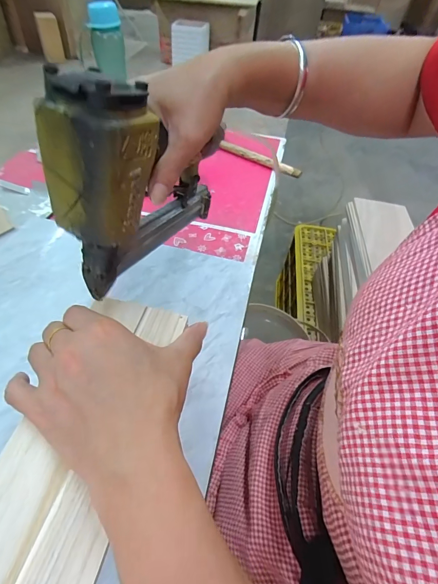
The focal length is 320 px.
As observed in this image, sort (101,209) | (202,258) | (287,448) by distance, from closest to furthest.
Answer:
(101,209) < (287,448) < (202,258)

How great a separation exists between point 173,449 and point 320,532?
18.2cm

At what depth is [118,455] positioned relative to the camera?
0.587 ft

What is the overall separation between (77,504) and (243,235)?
449 mm

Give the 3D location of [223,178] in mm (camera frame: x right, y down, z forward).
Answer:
(8, -244, 684)

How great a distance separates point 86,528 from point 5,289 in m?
0.356

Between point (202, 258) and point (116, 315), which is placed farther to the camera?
point (202, 258)

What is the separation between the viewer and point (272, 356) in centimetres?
49.0

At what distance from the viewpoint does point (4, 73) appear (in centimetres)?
98.8

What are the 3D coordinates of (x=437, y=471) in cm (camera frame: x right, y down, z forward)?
(9.0, 7.3, 13.9)

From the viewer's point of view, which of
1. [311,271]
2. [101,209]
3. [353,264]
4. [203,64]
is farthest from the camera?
[311,271]

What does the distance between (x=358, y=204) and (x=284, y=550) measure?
0.729 m

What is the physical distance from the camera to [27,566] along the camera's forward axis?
183 millimetres

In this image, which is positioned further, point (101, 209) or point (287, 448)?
point (287, 448)

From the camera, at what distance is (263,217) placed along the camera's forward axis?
0.602 m

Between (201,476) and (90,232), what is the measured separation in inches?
9.64

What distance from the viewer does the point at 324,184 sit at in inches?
76.51

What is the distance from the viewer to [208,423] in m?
0.349

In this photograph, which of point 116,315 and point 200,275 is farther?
point 200,275

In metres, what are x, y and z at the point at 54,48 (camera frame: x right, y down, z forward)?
(-0.617, -0.914, 1.158)

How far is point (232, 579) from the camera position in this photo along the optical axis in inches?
6.07

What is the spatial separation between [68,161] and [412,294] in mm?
216

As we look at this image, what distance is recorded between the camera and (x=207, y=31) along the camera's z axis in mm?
1082
